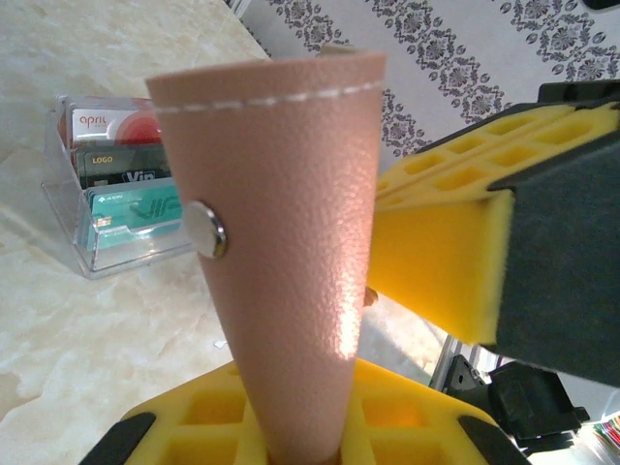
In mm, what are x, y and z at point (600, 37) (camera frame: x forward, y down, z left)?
(514, -270, -403)

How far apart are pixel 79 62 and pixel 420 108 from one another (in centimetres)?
51.9

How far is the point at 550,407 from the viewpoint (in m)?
0.37

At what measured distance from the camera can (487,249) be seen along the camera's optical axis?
0.07 m

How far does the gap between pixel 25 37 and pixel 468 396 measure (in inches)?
24.66

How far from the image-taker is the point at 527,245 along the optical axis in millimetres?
69

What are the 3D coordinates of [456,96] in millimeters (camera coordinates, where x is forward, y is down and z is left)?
(631, -232, -255)

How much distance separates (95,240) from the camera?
291 millimetres

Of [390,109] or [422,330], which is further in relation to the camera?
[390,109]

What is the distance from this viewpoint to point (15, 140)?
12.55 inches

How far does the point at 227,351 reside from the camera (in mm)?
339

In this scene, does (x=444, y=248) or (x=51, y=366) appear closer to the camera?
(x=444, y=248)

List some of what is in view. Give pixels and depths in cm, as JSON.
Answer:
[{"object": "metal snap", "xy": [204, 230], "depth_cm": 4.1}]

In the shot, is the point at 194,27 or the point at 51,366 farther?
the point at 194,27

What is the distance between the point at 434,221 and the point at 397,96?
0.67m

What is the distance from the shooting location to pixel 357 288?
0.05 m

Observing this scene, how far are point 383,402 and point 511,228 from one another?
3.9cm

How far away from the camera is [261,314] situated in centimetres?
4.3
